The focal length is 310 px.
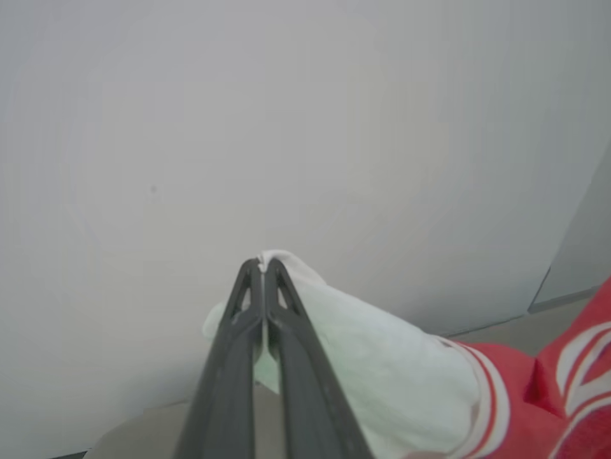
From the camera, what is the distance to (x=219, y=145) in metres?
0.38

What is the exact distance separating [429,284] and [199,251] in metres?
0.45

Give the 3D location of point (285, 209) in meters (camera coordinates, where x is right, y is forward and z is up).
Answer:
(-0.030, 0.461, 0.029)

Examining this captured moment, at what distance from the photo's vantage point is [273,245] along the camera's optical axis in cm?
48.8

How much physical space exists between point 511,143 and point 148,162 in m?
0.53

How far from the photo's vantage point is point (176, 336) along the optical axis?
20.77 inches

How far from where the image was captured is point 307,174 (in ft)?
1.45

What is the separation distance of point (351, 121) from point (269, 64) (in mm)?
132

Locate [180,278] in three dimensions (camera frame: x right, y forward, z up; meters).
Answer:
(-0.195, 0.468, -0.077)

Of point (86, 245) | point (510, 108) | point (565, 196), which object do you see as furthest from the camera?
point (565, 196)

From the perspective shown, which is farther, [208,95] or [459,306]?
[459,306]

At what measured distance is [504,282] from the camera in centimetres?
70.8

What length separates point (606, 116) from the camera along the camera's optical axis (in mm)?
535

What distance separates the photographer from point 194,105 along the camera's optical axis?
0.35m

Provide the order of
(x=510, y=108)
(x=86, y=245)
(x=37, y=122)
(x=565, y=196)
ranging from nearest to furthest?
(x=37, y=122) → (x=86, y=245) → (x=510, y=108) → (x=565, y=196)

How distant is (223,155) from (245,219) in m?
0.10

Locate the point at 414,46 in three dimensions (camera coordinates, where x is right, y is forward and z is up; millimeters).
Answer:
(133, 394, 226)

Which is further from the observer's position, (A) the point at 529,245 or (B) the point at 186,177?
(A) the point at 529,245

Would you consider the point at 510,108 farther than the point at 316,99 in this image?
Yes

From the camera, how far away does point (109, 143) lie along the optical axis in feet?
1.12

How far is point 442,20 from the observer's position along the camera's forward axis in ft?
1.27

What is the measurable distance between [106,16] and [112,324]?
0.44 m

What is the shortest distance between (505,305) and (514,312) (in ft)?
0.19
